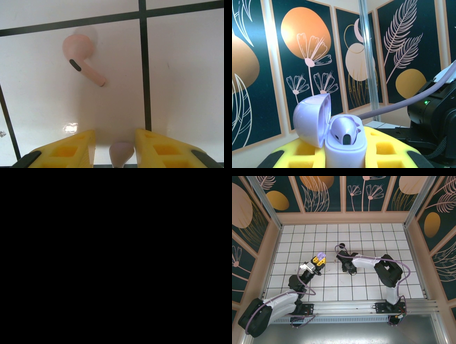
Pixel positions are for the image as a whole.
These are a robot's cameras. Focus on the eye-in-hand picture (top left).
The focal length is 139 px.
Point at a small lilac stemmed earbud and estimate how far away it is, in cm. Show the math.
Pixel: (121, 152)
Opposite edges: (109, 154), (133, 154)
Span in pixels = 133 − 109 = 24 px
Real span ≈ 1.6 cm
Distance = focal length × real span / span in pixels = 139 × 1.6 / 24 = 9.3 cm
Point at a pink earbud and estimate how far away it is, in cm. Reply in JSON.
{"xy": [78, 49], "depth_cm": 7.6}
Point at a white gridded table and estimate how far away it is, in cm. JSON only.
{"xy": [182, 70], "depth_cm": 8.1}
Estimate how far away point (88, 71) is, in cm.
7.8
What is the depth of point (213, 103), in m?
0.084
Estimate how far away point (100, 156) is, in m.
0.100
